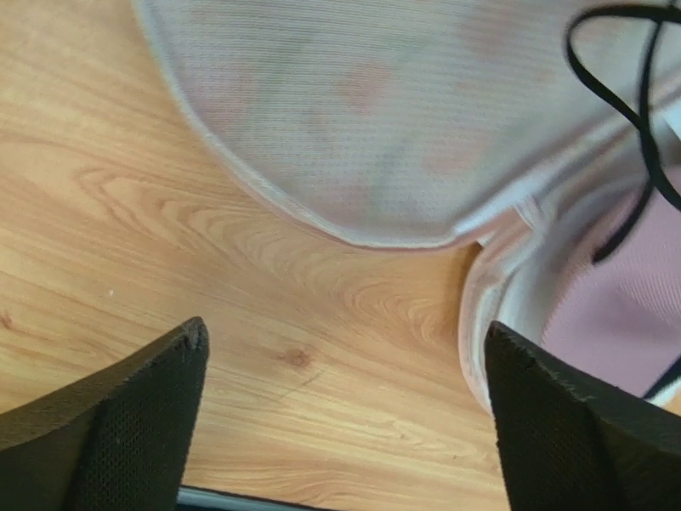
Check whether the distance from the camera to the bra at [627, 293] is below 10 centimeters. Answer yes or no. no
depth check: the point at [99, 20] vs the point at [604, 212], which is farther point at [604, 212]
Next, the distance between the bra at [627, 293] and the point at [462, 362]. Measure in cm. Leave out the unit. 8
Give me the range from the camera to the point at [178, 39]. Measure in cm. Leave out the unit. 19
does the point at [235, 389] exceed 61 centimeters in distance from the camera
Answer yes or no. no
